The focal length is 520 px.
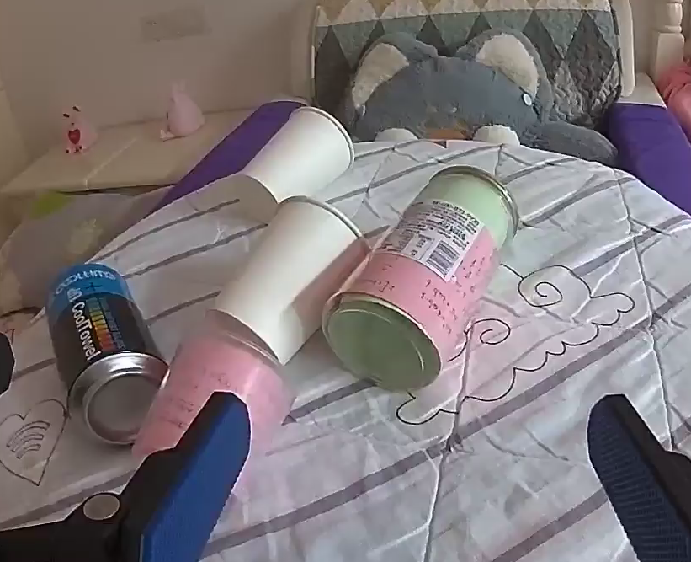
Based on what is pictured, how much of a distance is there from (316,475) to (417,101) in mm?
822

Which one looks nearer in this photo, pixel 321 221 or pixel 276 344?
pixel 276 344

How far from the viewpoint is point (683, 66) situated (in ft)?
3.094

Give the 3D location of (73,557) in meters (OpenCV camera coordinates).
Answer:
(-0.043, 0.041, 0.063)

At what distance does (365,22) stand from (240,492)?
1043 mm

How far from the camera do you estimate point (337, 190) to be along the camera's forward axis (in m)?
0.457

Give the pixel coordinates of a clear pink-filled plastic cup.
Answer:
(219,380)

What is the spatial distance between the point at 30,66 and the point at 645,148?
1.975 m

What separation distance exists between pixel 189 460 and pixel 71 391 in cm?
18.9

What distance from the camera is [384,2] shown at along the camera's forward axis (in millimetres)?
1037

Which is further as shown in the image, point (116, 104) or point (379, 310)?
point (116, 104)

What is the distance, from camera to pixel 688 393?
22.3 centimetres

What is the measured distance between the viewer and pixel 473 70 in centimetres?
88.6

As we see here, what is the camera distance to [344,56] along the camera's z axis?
106.3 centimetres

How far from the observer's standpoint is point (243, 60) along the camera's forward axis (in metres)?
1.347

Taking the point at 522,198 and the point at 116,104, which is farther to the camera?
the point at 116,104

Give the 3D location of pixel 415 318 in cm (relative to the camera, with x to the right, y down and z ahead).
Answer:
(3.2, 1.7, 23.6)

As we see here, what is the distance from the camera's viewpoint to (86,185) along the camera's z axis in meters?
1.300
